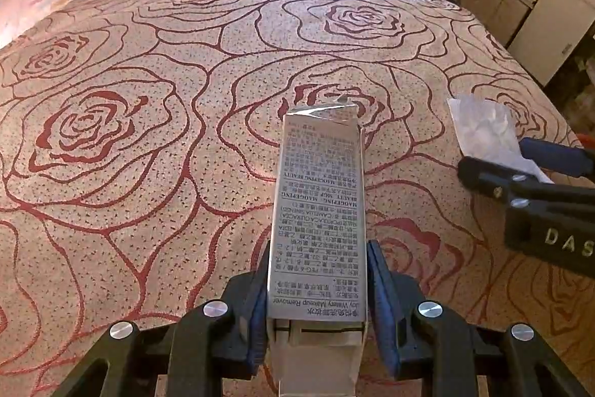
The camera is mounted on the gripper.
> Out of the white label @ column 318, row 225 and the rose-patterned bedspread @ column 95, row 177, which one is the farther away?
The rose-patterned bedspread
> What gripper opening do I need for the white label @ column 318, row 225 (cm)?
3cm
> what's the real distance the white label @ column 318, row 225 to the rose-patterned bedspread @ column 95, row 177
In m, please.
0.12m
